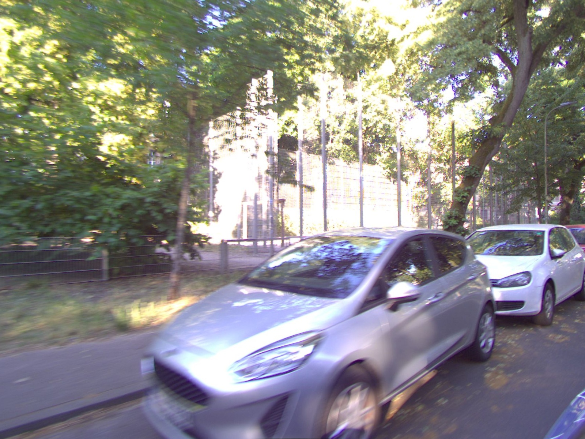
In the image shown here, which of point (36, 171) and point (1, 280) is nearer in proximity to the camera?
point (1, 280)

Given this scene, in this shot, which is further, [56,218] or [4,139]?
[56,218]

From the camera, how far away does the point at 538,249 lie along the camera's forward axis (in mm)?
6610

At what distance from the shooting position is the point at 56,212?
8.28 meters

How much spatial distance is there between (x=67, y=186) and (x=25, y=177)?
0.83 m

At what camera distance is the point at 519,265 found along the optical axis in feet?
17.6

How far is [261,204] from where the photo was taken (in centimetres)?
1298

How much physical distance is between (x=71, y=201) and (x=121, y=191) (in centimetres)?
94

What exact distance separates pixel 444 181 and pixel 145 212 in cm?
1439

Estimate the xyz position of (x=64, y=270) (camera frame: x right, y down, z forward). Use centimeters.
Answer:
(-454, 98, 729)

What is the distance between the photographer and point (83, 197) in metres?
7.08

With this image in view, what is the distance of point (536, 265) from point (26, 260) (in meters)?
9.21

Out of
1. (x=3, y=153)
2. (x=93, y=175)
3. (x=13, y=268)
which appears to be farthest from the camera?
(x=93, y=175)

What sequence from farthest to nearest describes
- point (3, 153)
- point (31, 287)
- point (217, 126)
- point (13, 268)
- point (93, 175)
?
point (93, 175) → point (13, 268) → point (3, 153) → point (31, 287) → point (217, 126)

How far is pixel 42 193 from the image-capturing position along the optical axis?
7388 mm

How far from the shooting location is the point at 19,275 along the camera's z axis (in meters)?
6.56

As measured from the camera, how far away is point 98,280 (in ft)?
23.0

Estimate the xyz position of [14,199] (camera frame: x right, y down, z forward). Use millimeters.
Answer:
(-5372, -373, 7089)

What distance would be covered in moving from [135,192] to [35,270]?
95.4 inches

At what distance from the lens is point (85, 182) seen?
8.46 metres

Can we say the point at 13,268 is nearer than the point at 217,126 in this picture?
No

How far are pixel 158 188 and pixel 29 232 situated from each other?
9.05ft

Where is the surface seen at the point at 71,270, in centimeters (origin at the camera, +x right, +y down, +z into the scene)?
(-414, 92, 687)
